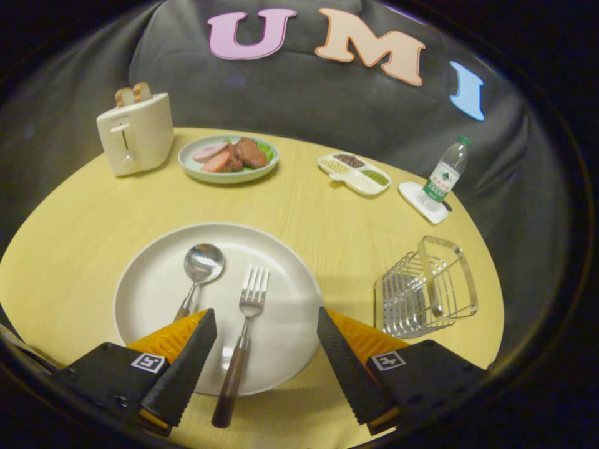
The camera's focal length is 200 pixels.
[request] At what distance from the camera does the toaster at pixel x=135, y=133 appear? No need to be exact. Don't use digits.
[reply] twenty-five centimetres
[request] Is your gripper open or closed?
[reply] Open
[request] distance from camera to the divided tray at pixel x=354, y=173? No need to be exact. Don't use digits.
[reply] forty-five centimetres
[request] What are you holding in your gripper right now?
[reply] Nothing
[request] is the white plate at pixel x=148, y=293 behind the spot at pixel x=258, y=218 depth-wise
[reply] nope
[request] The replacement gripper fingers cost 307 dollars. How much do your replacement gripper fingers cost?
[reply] They cost 307 dollars.
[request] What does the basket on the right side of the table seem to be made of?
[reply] It seems to be made of metal wire.
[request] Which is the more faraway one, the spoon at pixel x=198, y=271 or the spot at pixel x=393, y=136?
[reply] the spot at pixel x=393, y=136
